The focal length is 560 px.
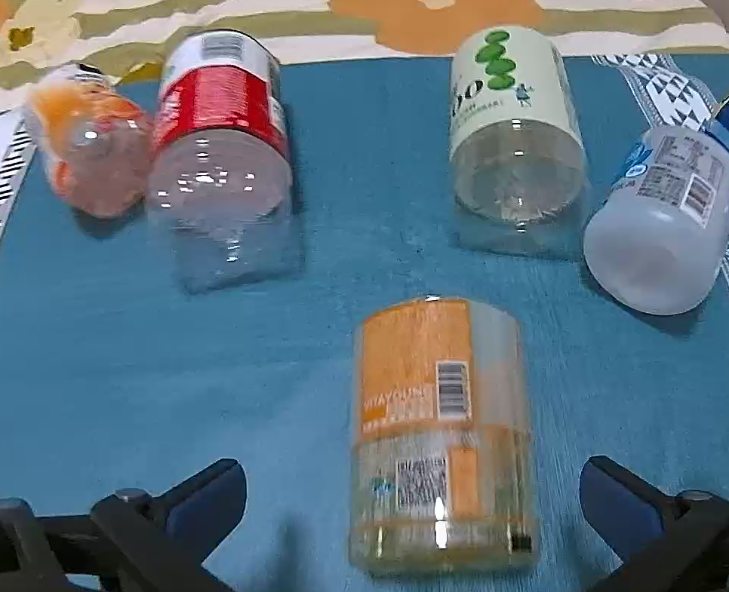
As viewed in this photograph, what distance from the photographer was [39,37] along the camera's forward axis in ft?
2.492

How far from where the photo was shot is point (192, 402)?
0.729 ft

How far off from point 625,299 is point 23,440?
10.91 inches

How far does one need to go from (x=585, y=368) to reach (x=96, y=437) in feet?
0.687

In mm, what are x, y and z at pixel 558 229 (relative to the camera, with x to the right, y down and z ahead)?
(91, -33, 256)

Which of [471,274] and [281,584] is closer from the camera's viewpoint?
[281,584]

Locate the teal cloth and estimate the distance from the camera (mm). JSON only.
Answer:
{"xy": [108, 343], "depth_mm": 238}

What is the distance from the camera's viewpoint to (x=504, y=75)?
23.5cm

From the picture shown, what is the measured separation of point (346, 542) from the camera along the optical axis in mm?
191

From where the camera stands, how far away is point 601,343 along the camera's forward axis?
0.230 meters

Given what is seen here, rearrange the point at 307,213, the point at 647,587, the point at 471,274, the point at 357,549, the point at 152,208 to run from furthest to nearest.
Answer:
the point at 307,213
the point at 471,274
the point at 152,208
the point at 357,549
the point at 647,587

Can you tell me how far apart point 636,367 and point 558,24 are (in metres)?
0.630

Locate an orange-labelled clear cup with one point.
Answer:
[441,430]

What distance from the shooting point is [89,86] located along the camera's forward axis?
0.257m

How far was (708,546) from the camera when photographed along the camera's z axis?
0.070m

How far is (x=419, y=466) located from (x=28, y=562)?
104 mm

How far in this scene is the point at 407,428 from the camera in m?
0.154

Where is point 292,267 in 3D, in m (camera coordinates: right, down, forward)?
(-0.033, -0.013, 0.255)
